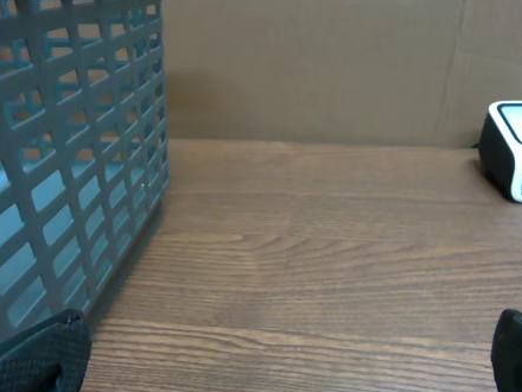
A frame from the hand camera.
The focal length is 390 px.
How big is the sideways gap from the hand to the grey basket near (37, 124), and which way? Left by 12.2 cm
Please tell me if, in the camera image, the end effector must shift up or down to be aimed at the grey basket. Up
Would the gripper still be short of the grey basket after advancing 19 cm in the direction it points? No
